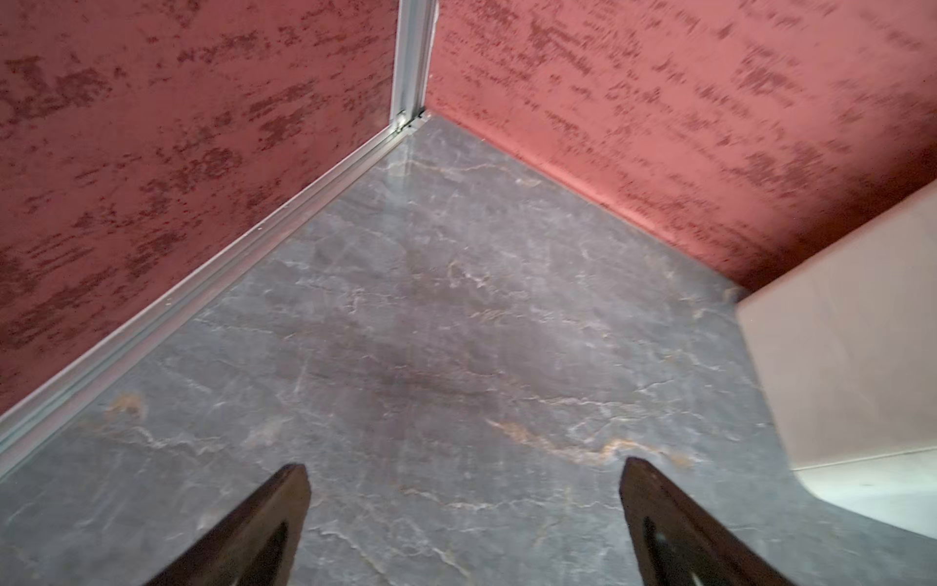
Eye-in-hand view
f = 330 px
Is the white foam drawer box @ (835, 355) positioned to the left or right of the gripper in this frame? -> Right
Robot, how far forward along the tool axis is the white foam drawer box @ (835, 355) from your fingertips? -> Approx. 16.2 cm
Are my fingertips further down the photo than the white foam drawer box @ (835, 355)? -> Yes
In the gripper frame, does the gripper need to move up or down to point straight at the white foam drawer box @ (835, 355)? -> Down
